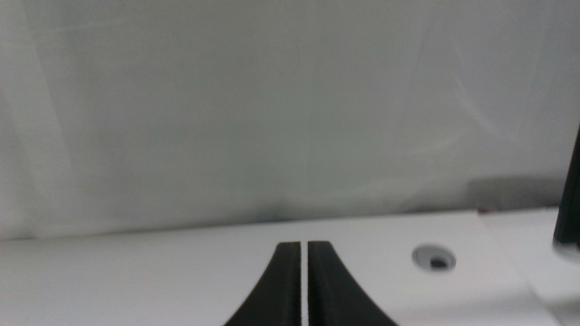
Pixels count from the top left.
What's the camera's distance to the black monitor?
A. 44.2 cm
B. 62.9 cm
A

